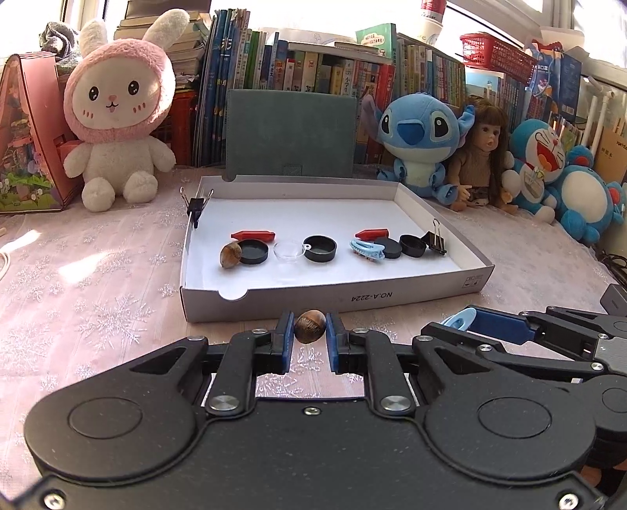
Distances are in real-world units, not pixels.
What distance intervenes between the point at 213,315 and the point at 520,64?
0.870 metres

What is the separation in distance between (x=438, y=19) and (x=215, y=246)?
743mm

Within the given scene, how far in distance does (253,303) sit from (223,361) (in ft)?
0.416

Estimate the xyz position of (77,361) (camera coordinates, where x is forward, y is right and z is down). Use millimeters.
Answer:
(146, -167, 81)

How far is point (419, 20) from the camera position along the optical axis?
0.537 meters

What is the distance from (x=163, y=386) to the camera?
6.1 centimetres

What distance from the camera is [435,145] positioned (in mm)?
432

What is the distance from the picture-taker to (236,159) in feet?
1.430

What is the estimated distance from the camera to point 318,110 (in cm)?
44.1

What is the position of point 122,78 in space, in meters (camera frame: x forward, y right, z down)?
(0.260, -0.233, -0.208)

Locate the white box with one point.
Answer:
[353,295]

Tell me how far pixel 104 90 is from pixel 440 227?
466 mm

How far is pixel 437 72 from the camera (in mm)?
540

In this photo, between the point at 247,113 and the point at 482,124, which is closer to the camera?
the point at 247,113

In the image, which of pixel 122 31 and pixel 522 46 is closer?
pixel 122 31

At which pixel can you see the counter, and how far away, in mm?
(98, 314), 186 mm

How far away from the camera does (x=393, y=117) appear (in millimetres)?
444

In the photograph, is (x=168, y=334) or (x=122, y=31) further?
(x=122, y=31)

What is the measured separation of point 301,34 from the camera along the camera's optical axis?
0.574 m
